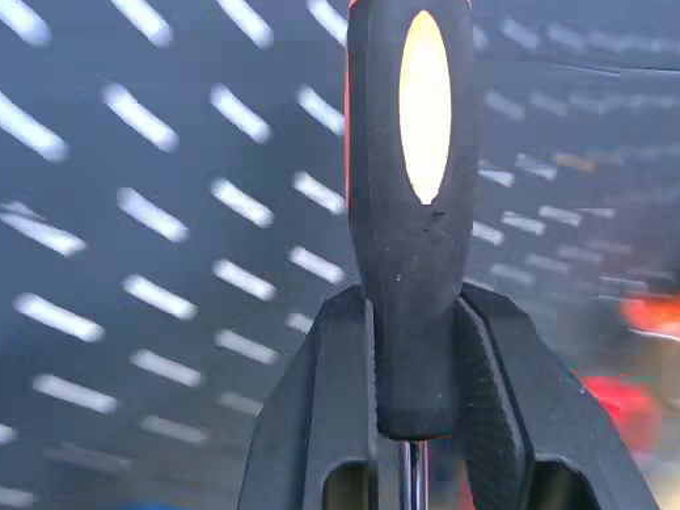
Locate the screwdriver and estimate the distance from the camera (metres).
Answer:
(410, 185), 0.081 metres

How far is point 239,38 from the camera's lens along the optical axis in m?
0.13

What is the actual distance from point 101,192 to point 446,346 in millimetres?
94

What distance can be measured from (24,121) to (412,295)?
3.74 inches

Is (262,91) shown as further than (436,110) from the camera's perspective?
Yes

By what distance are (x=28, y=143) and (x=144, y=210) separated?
0.098 ft

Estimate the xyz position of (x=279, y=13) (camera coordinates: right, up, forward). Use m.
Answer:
(-0.015, 0.062, 0.131)

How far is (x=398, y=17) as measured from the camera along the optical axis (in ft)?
0.26

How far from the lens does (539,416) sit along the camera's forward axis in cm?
6.2

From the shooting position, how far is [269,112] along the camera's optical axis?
0.14m

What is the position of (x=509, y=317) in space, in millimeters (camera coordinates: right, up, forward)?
(26, -10, 78)

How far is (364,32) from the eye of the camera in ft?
0.27

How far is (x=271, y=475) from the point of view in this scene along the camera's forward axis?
6.0cm

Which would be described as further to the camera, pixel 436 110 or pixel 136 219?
pixel 136 219

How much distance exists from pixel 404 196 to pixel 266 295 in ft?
0.30

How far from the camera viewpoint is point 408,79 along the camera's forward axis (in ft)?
0.26

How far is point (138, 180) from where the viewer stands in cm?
13.2

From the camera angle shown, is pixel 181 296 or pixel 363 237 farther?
pixel 181 296
